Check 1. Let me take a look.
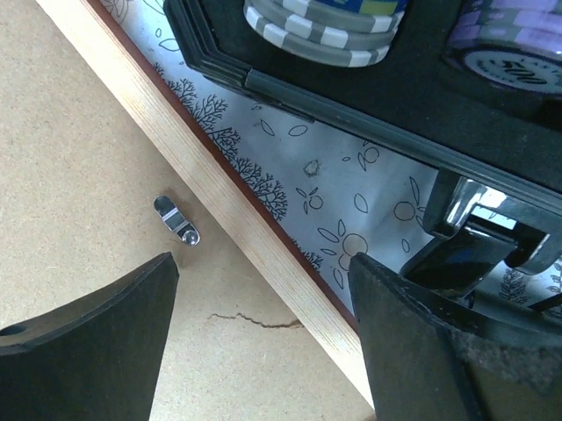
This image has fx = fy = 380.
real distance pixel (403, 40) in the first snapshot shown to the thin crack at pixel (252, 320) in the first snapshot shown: 4.8 inches
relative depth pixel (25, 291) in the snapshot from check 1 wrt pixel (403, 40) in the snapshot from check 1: 2.5 inches
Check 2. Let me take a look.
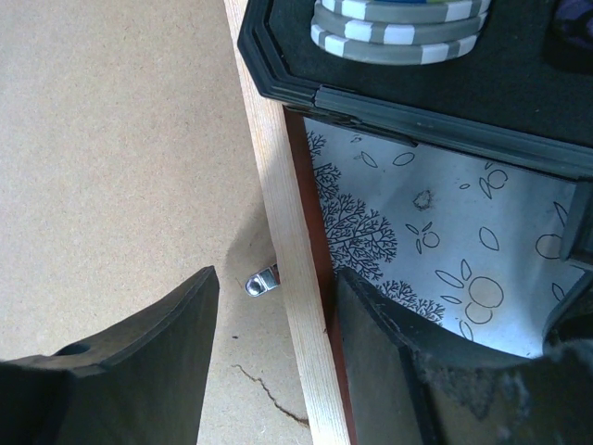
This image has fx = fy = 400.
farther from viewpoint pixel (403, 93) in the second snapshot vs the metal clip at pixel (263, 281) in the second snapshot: The metal clip at pixel (263, 281) in the second snapshot
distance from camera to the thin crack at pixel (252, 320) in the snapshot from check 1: 6.4 inches
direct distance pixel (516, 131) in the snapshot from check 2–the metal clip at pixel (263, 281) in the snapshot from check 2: 4.1 inches
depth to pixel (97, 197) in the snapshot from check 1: 5.9 inches
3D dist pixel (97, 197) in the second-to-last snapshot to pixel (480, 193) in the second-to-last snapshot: 5.3 inches
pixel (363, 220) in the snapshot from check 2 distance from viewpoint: 5.9 inches
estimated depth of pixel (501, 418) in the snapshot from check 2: 1.8 inches
